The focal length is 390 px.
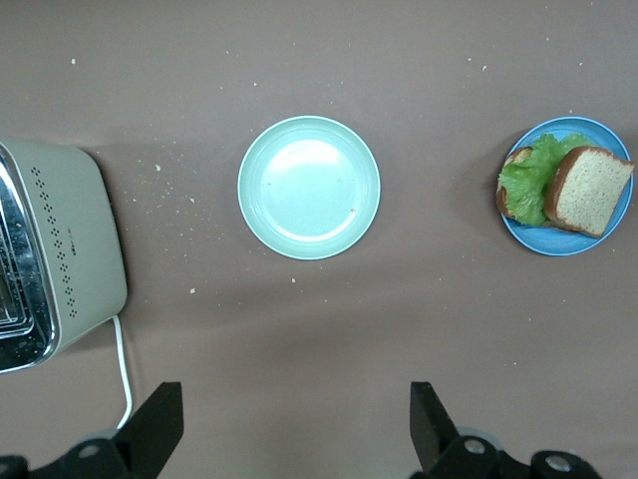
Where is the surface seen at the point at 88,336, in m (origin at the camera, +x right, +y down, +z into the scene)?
(-0.354, 0.140, 0.579)

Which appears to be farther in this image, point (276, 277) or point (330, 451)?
point (330, 451)

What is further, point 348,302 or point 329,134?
point 348,302

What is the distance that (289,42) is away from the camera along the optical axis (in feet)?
1.73

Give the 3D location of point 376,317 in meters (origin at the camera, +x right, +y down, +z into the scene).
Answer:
(0.083, 0.113, 0.591)

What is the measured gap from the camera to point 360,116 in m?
0.55

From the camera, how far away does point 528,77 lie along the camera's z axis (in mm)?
546

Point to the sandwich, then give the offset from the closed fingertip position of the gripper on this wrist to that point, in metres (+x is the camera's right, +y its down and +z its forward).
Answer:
[590,188], offset (0.365, -0.136, 0.341)

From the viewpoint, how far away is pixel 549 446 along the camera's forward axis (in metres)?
0.63

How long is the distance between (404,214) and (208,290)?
312 millimetres

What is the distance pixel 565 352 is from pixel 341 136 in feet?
1.61

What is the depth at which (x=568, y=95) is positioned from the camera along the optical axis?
0.55 metres

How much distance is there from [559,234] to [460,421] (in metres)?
0.33

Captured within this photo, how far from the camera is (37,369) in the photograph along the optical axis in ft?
1.92

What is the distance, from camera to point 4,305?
1.281 feet

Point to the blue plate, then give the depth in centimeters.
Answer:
[566,245], 56.9 centimeters

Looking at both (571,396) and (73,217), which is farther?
(571,396)

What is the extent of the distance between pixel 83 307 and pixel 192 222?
181 millimetres

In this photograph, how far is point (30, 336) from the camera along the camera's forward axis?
15.53 inches
